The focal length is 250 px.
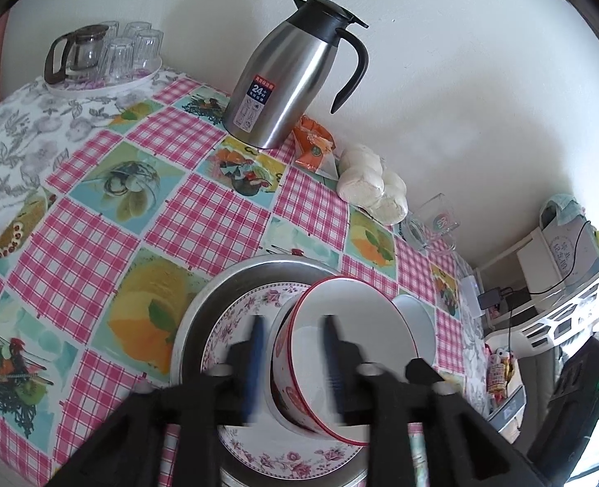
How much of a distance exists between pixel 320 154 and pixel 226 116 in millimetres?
178

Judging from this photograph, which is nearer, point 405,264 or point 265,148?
point 265,148

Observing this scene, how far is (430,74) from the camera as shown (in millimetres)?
380

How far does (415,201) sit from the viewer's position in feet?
2.038

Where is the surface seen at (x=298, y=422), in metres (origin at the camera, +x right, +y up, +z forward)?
(0.000, -0.102, 0.119)

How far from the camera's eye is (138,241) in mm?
226

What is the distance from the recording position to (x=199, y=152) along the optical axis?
1.078ft

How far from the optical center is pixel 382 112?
47.3 centimetres

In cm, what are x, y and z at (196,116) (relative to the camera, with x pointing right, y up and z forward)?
(-17.5, 22.4, 37.4)

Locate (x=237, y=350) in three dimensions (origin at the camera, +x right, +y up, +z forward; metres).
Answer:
(-0.025, -0.043, 0.094)

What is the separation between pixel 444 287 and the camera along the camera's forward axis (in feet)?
1.662

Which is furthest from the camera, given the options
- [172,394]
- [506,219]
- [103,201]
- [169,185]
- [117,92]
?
[506,219]

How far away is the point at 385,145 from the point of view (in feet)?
1.734

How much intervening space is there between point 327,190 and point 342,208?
0.044 m

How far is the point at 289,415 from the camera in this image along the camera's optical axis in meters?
0.123

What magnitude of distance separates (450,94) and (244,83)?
0.416 m

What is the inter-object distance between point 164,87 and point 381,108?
44.5cm

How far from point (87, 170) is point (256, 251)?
0.249 m

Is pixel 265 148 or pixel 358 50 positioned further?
pixel 265 148

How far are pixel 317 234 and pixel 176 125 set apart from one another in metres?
0.284

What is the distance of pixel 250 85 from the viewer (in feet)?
1.067

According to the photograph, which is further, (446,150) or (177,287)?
(446,150)

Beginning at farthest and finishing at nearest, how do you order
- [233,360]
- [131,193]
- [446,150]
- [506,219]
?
[506,219], [446,150], [131,193], [233,360]
